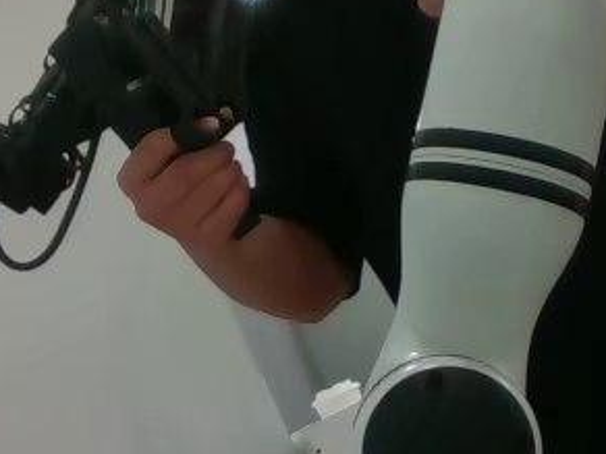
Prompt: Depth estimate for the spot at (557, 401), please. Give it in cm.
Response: 91.3 centimeters.

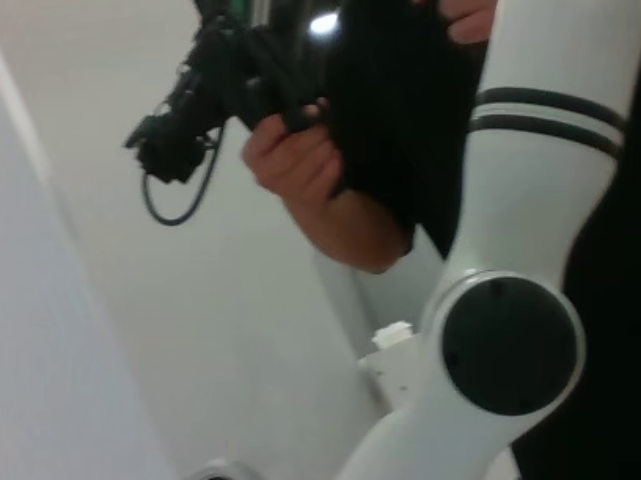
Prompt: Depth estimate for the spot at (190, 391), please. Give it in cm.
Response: 179.3 centimeters.

